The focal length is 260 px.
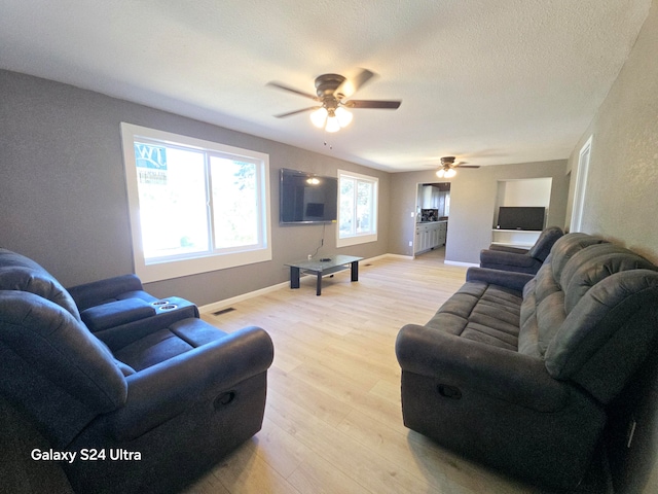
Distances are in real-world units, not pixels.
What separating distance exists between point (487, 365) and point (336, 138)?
3.41 m

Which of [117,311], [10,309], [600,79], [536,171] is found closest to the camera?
[10,309]

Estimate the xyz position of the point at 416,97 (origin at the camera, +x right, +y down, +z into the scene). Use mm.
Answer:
(802, -1365, 2377)

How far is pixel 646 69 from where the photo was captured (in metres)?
1.42

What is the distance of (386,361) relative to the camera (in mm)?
2250

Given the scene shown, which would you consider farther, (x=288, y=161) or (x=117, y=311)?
(x=288, y=161)

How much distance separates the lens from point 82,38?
1.60 metres

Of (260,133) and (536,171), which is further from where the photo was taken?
(536,171)

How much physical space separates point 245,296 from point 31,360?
119 inches

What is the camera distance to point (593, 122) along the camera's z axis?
2.73m

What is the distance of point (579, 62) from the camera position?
5.86 feet

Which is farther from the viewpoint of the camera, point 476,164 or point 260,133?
point 476,164

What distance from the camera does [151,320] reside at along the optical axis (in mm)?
1745

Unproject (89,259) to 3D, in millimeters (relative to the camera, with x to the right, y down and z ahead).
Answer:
(-2204, 119, 2402)

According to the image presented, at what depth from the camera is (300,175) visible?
430 centimetres

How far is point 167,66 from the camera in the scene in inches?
75.3

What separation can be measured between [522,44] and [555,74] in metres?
0.60

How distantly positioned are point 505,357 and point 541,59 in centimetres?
198

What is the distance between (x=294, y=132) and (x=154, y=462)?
3.44 m

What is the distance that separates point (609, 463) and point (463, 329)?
814 mm

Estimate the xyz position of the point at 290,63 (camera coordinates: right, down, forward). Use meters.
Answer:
(-0.27, -1.30, 1.85)

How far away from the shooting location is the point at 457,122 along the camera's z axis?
304cm

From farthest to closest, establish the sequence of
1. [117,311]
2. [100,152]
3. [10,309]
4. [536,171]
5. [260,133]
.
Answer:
[536,171] → [260,133] → [100,152] → [117,311] → [10,309]
